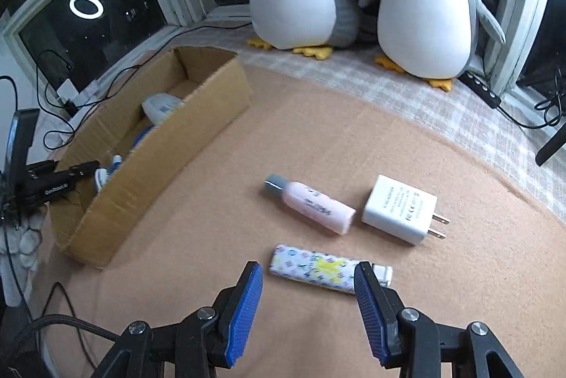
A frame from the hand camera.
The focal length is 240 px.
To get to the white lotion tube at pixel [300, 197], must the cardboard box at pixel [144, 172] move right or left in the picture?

right

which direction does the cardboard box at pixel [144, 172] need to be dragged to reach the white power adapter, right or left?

right

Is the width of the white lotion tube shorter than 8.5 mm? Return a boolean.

false

